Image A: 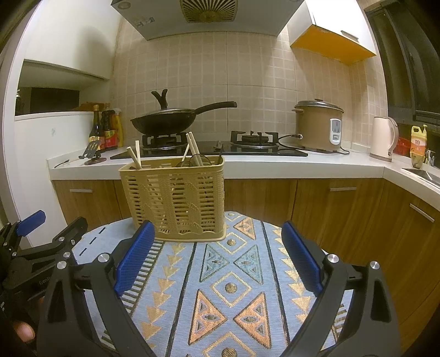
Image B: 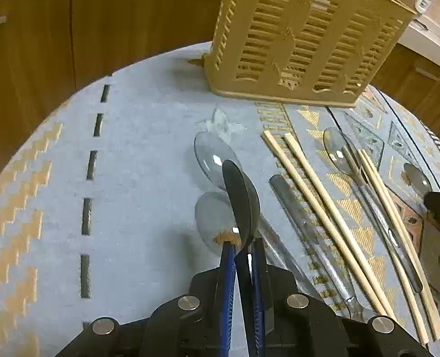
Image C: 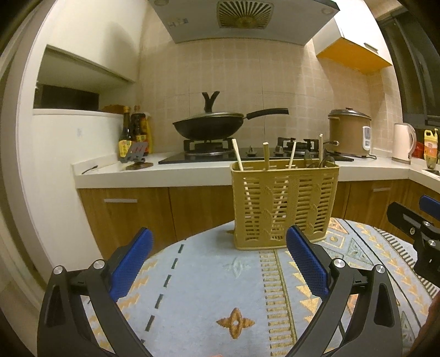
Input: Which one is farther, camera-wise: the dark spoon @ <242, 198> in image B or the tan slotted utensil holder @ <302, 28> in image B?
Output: the tan slotted utensil holder
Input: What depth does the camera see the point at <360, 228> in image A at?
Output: 553 millimeters
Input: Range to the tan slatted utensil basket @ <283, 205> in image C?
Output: 249 millimeters
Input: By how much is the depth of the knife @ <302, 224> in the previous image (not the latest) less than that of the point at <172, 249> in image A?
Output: 90 millimeters
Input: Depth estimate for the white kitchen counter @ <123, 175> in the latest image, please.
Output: 448 millimeters
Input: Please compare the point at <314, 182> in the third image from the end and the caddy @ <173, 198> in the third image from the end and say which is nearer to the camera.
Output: the caddy @ <173, 198> in the third image from the end
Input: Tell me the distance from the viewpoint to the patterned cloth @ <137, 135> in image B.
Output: 208 millimeters
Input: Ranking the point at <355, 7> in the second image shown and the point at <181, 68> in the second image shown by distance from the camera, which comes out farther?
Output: the point at <181, 68> in the second image shown
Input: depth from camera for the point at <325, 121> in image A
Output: 631 millimeters
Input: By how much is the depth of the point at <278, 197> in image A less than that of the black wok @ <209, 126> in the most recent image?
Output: 111 millimeters
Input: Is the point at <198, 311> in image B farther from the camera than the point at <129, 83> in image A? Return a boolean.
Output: false
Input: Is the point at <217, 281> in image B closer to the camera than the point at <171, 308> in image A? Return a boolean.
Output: true
